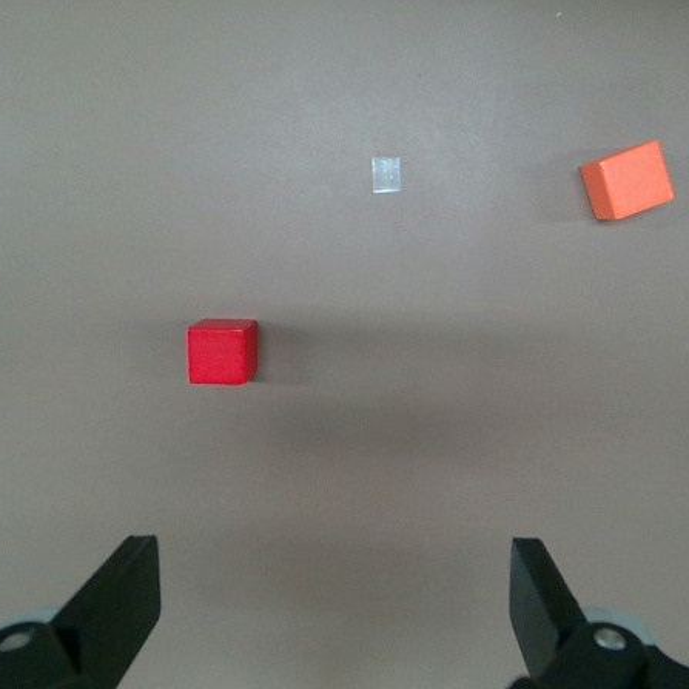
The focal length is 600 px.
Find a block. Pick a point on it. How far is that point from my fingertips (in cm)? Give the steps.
Where the fingertips would meet: pixel (337, 551), depth ≈ 16.4 cm
Block: pixel (628, 181), depth ≈ 47.1 cm
Forward = object depth - fingertip depth = 47.1 - 16.4 = 30.7 cm
Right of the fingertips ≈ 21.1 cm
Down from the fingertips ≈ -17.7 cm
Straight-line distance = √(forward² + right² + down²) = √(30.7² + 21.1² + (-17.7)²) = 41.2 cm
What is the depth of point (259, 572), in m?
0.590
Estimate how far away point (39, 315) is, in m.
0.547
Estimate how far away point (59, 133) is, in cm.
51.7
